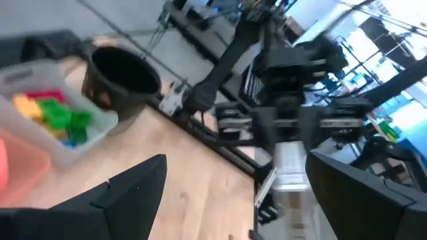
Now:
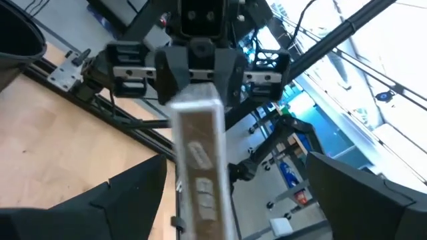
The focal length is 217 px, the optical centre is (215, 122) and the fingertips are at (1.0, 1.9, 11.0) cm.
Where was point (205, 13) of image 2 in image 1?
[289, 77]
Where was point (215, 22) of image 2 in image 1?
[296, 82]
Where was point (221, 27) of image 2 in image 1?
[300, 86]
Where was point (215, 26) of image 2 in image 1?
[296, 85]
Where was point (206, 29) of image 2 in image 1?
[289, 87]
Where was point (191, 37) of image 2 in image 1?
[278, 94]
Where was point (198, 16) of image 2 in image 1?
[284, 79]
